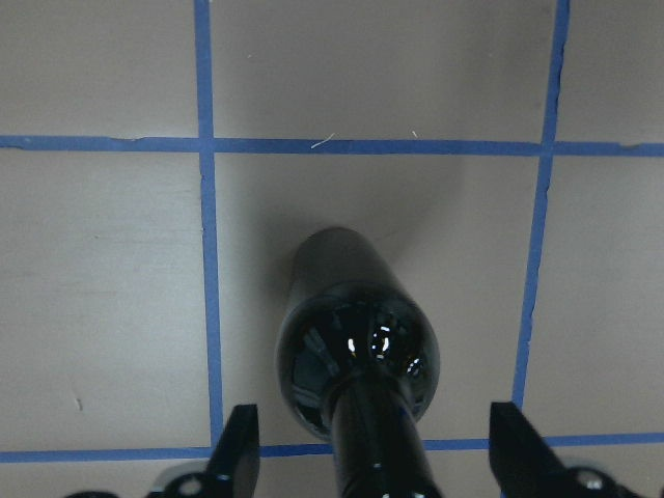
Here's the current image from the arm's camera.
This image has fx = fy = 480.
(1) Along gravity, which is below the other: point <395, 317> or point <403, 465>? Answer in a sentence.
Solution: Point <395, 317> is lower.
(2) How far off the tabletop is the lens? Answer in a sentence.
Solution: The camera is at 34.1 centimetres.
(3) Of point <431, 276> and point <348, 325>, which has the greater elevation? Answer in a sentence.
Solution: Point <348, 325> is higher.
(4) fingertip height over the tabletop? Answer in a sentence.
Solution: The tips are 19.9 centimetres up.
